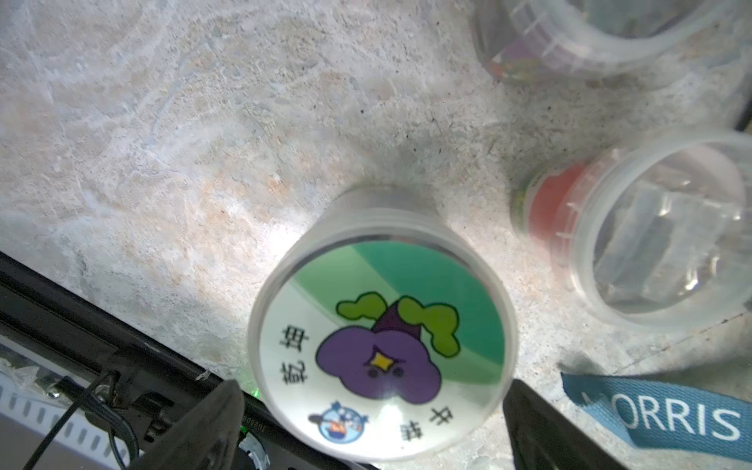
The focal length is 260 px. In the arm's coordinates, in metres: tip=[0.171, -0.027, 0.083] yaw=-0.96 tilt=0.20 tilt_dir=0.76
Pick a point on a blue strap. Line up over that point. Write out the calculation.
Blue strap: at (659, 415)
Going straight down, the gripper lands at: (371, 388)
Error right in the picture: about 0.187 m
Error up in the picture: about -0.077 m
Picture right, in the arm's axes = (cos(yaw), sin(yaw)) = (cos(-0.96), sin(-0.96)) = (0.574, -0.819)
Picture up, in the arm's axes = (-sin(yaw), cos(yaw)) = (0.819, 0.574)
Move = error right * picture right + error up * picture up = 0.187 * (0.574, -0.819) + (-0.077) * (0.819, 0.574) = (0.044, -0.197) m
Goal = tip + move = (0.171, -0.027) + (0.044, -0.197) = (0.215, -0.224) m
Distance to move = sqrt(0.044^2 + (-0.197)^2) = 0.202 m
Lined up already (within 0.02 m)? 0.202 >= 0.02, so no
